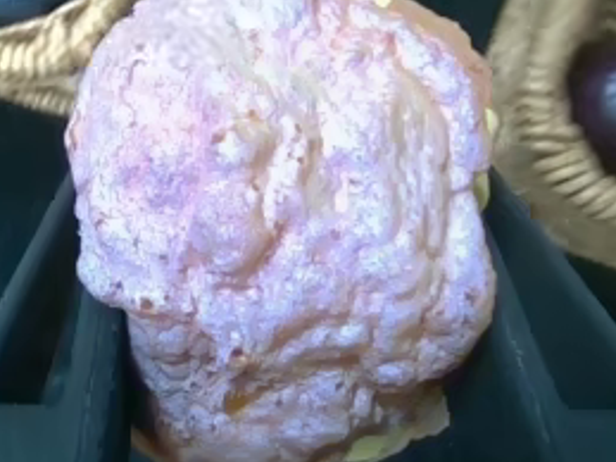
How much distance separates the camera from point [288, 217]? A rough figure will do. Looks like 3in.
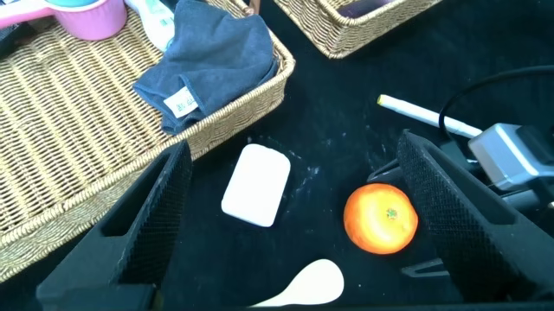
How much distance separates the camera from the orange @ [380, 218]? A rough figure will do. Looks like 11in.
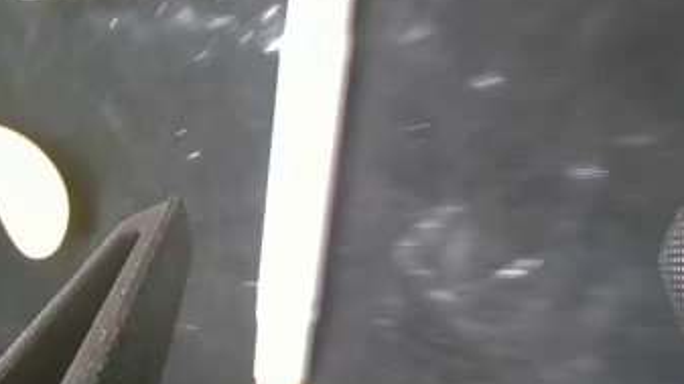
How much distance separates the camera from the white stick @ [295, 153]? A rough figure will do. Looks like 8in.
